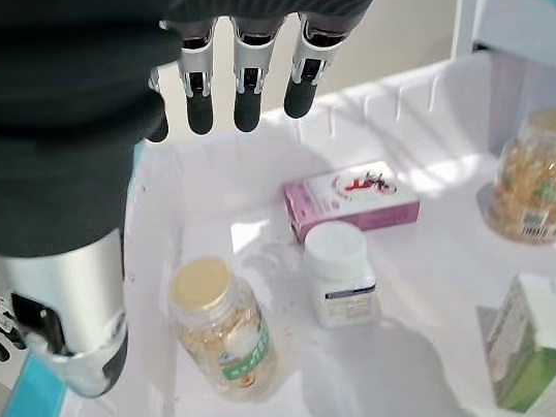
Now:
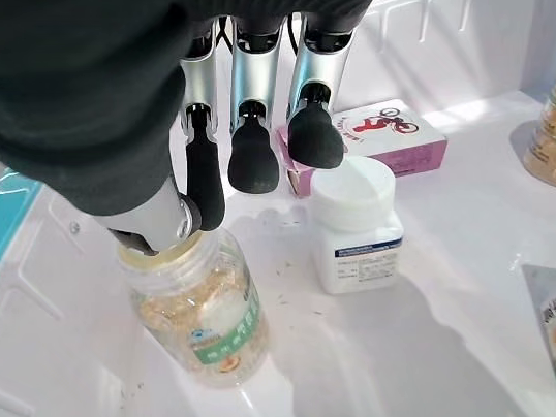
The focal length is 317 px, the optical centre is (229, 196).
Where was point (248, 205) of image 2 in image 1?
[260, 253]
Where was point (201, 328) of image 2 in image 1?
[226, 352]
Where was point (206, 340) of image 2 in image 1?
[230, 361]
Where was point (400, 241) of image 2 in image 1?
[374, 287]
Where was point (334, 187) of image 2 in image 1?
[321, 245]
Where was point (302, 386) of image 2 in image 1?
[302, 400]
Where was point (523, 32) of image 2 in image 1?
[482, 110]
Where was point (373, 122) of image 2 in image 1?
[360, 183]
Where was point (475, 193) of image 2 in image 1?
[444, 244]
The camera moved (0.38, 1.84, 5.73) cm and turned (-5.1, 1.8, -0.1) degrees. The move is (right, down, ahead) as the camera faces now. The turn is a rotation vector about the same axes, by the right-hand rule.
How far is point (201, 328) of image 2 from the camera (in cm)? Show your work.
In image 1: (226, 352)
Lens distortion: small
With the camera's turn undone = (226, 352) rotated by (5.1, -1.8, 0.1) degrees = (216, 318)
Disparity in x = 216 - 201 = 15 px
Pixels from centre = 216 - 229 = -13 px
Depth = (focal length * move right - pixels from centre * move ahead) / disparity = (317 * 0.38 - (-13) * 5.73) / 15 = (120.46 - (-74.49)) / 15 = 194.95 / 15 = 13.0 cm
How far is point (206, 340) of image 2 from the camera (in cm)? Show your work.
In image 1: (230, 361)
Lens distortion: small
With the camera's turn undone = (230, 361) rotated by (5.1, -1.8, 0.1) degrees = (220, 327)
Disparity in x = 220 - 206 = 14 px
Pixels from centre = 220 - 229 = -9 px
Depth = (focal length * move right - pixels from centre * move ahead) / disparity = (317 * 0.38 - (-9) * 5.73) / 14 = (120.46 - (-51.57)) / 14 = 172.03 / 14 = 12.3 cm
